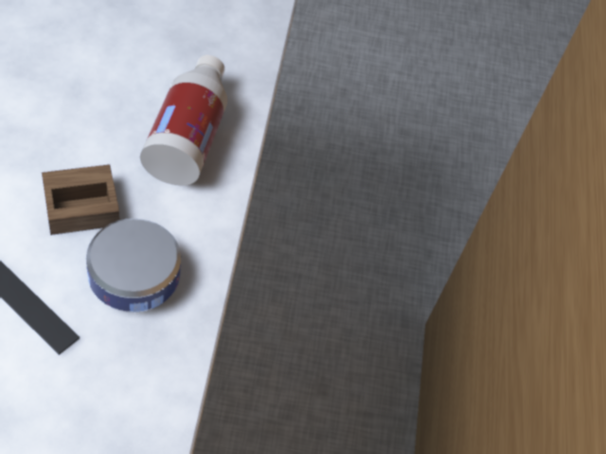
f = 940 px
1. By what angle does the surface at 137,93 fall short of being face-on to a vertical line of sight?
About 0 deg
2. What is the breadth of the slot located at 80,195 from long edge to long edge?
About 1 inch
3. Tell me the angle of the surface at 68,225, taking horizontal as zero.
About 90 deg
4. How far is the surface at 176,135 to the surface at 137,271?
About 6 inches
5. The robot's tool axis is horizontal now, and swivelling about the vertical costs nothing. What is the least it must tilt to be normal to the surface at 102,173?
About 90 deg
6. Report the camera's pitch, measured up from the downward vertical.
About 35 deg
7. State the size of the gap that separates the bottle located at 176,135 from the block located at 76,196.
About 1 inch
